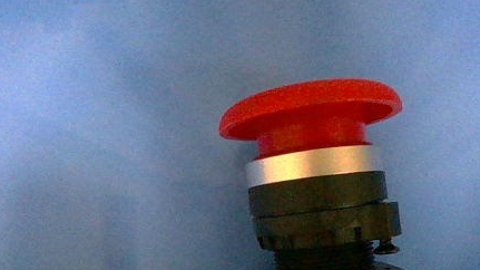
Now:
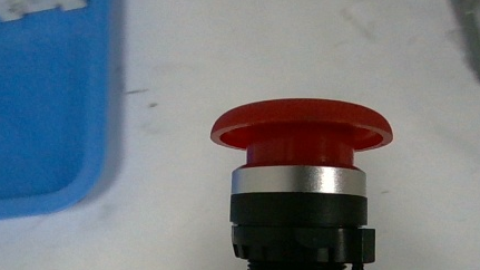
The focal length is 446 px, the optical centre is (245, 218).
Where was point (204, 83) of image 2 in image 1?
hidden
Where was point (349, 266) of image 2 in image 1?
on the gripper
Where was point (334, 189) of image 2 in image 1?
moved
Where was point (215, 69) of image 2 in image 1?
hidden
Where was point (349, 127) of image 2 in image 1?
on the gripper
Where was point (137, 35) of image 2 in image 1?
out of view
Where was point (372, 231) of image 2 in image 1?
on the gripper
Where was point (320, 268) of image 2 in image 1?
on the gripper
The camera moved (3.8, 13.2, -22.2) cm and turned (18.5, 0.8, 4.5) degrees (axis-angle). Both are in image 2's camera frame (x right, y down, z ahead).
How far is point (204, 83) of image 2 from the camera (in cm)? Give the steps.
In image 1: hidden, so can't triangulate
Depth ≈ 33.9 cm
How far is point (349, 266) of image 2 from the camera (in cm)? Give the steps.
In image 1: it moves with the camera, so can't triangulate
Depth ≈ 10.6 cm
